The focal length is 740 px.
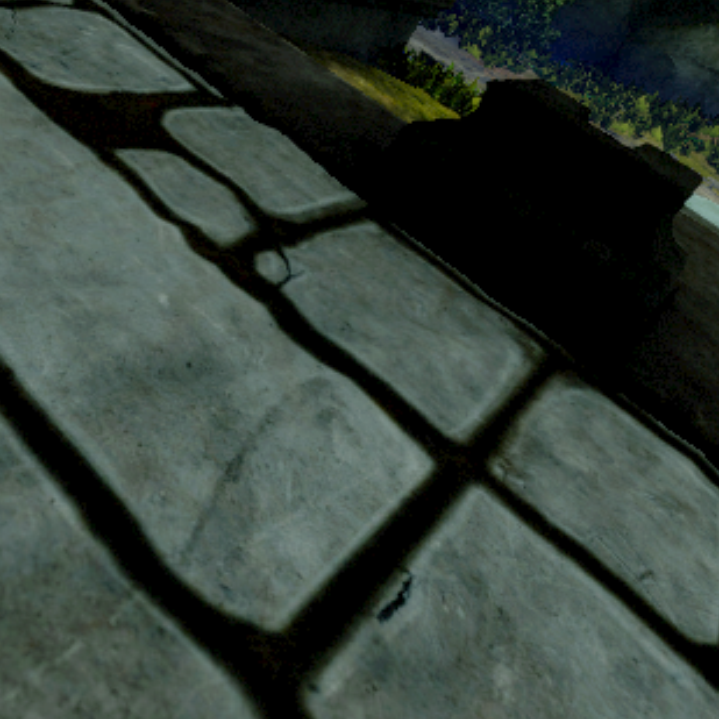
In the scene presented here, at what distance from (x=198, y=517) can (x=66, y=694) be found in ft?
0.84

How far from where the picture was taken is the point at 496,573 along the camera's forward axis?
1104mm

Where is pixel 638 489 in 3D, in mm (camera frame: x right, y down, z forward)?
(474, 212, 1475)

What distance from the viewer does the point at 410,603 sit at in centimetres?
98

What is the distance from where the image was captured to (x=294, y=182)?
68.9 inches

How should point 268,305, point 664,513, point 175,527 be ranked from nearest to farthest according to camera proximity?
point 175,527
point 268,305
point 664,513

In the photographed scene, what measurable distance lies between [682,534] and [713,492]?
0.24 m

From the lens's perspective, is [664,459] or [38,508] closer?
[38,508]

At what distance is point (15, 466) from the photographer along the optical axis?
0.80 meters

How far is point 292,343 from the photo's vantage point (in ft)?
4.20

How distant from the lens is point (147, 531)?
2.78 feet

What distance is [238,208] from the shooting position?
152 centimetres

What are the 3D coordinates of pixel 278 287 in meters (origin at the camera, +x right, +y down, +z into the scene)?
(-0.16, -0.14, 1.36)

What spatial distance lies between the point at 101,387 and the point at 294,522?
0.99ft

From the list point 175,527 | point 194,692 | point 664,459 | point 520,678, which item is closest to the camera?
point 194,692

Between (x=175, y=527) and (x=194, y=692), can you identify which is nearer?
(x=194, y=692)

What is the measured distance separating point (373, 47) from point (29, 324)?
625cm

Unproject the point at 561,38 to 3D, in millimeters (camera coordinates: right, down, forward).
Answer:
(4298, -7009, 16068)

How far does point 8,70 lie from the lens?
4.79 feet

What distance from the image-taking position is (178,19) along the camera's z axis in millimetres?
2171

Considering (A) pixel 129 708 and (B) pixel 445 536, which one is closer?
(A) pixel 129 708

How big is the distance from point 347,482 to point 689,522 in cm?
70

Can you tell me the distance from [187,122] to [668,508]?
127 centimetres
